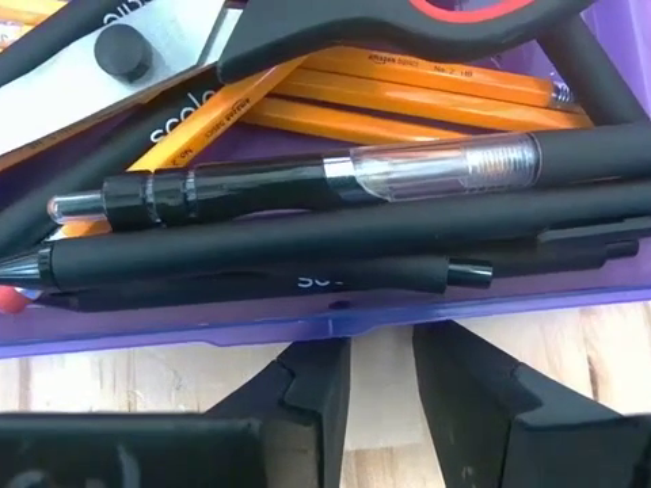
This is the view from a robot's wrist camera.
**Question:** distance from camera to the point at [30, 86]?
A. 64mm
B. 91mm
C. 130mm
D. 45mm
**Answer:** B.

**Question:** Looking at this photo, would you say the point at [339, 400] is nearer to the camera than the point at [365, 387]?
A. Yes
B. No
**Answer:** A.

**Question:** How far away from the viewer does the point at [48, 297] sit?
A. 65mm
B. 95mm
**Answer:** B.

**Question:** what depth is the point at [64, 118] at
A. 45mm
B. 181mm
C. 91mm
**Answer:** C.

